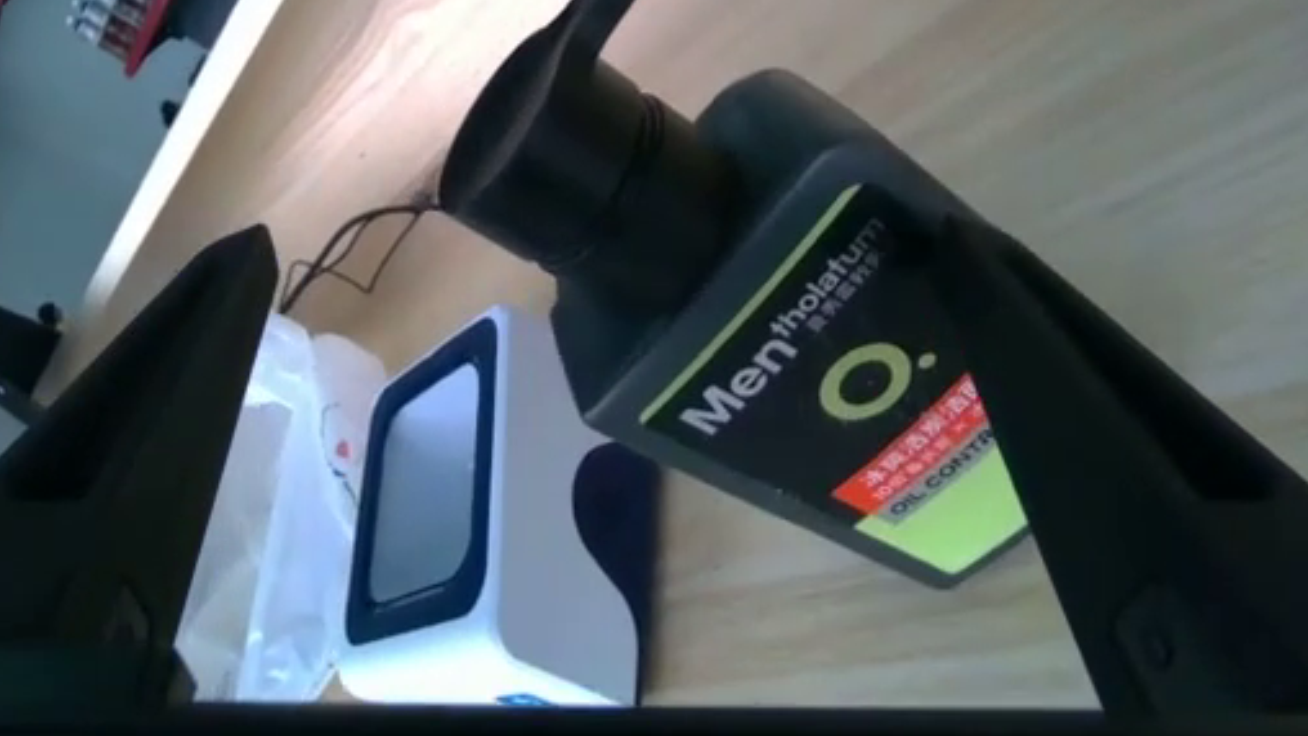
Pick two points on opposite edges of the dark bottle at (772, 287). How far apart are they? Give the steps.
Actual span ≈ 6.0 cm
Edges: (646, 450), (887, 139)
Apparent span = √((887 − 646)² + (450 − 139)²) = 393 px
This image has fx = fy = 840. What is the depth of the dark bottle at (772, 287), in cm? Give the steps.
Distance = focal length × actual span / apparent span = 840 × 6.0 / 393 = 12.8 cm
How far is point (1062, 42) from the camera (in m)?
0.218
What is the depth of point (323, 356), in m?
0.476
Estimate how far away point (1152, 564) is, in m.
0.074
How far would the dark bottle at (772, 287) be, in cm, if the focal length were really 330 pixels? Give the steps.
Distance = focal length × actual span / apparent span = 330 × 6.0 / 393 = 5.0 cm
